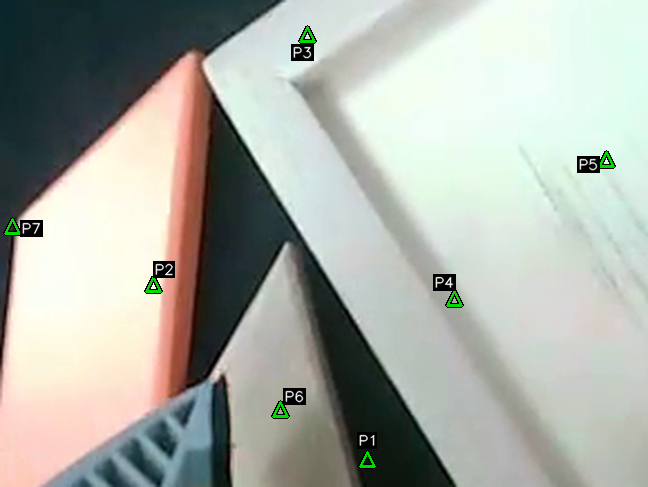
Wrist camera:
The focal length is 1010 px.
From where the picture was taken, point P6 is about 13 centimetres away.
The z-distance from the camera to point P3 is 14 centimetres.
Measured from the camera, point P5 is 13 centimetres away.
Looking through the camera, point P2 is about 13 centimetres away.
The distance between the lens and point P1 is 13 centimetres.
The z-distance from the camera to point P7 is 15 centimetres.
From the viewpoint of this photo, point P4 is 13 centimetres away.
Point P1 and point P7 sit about 6 centimetres from each other.
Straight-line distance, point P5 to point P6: 5 centimetres.
